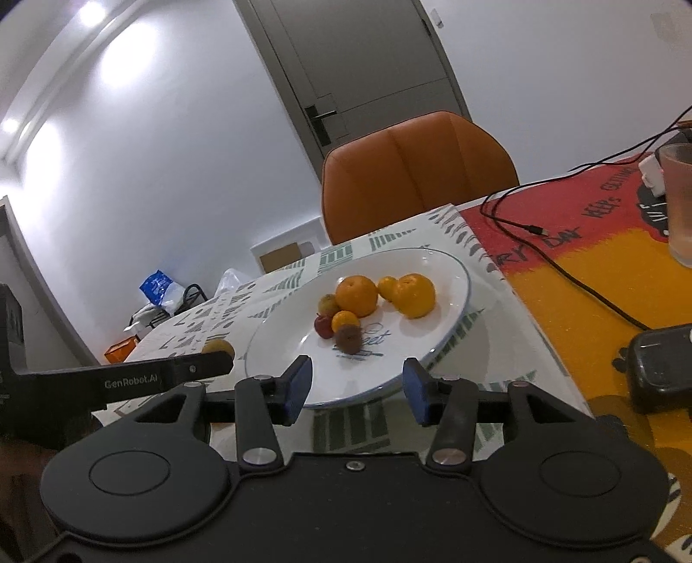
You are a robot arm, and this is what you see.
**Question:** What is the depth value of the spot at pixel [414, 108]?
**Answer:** Around 1.46 m

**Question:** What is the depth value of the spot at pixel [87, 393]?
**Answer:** Around 0.12 m

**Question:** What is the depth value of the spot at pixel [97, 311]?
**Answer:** Around 2.03 m

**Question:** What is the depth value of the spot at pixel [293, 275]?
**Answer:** Around 0.52 m

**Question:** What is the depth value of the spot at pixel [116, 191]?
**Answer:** Around 1.63 m

